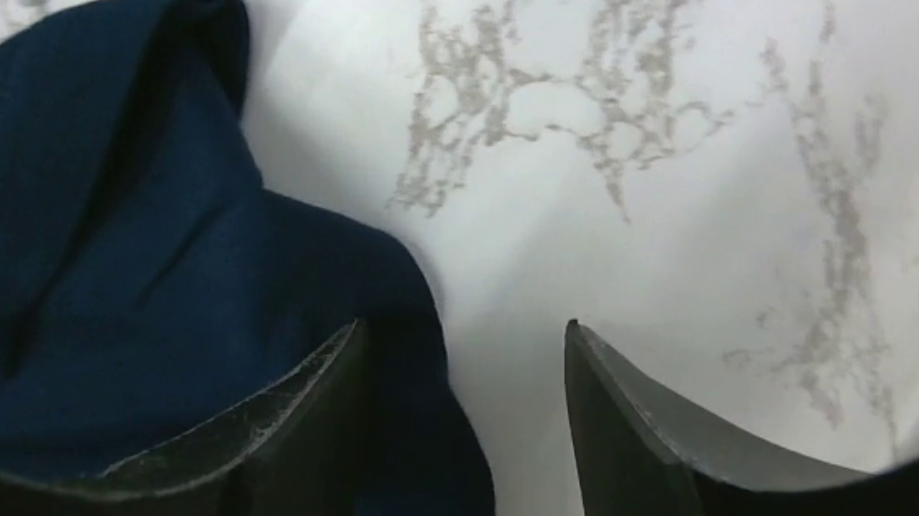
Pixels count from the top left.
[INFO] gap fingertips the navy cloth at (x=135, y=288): 76 mm
